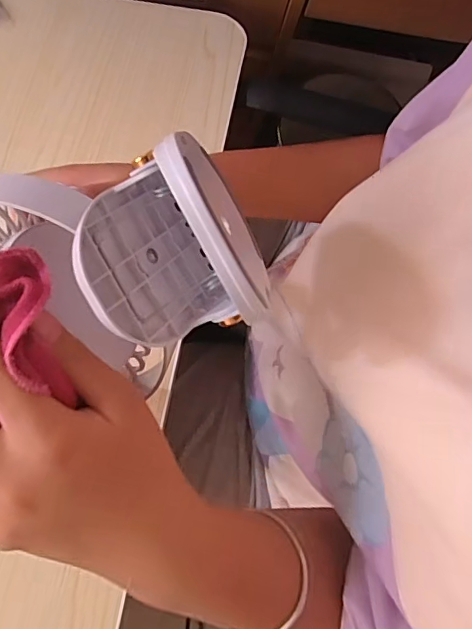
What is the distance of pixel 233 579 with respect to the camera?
30.0cm

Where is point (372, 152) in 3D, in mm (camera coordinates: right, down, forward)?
(121, -149, 414)

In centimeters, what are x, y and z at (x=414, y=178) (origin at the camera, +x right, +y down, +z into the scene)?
(11.4, -9.2, 30.4)

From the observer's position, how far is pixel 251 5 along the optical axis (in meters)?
0.51

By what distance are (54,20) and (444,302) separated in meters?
0.47

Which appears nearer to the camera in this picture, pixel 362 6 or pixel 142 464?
pixel 142 464

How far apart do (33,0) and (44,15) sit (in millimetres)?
22

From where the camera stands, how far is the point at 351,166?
399 mm

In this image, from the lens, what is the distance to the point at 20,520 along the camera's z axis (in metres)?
0.23

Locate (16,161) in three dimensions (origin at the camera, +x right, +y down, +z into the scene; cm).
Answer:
(-23.7, -16.9, 48.3)

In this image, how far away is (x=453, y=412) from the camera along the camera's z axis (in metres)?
0.24

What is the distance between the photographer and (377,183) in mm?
328

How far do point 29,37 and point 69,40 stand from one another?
4.4 cm

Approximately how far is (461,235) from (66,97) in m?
0.41

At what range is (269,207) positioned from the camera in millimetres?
394

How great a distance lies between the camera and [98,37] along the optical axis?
453mm

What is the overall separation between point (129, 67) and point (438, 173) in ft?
1.13

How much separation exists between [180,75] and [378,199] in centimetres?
27.9

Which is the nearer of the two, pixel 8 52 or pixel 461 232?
pixel 461 232

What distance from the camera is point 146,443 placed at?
0.840 feet
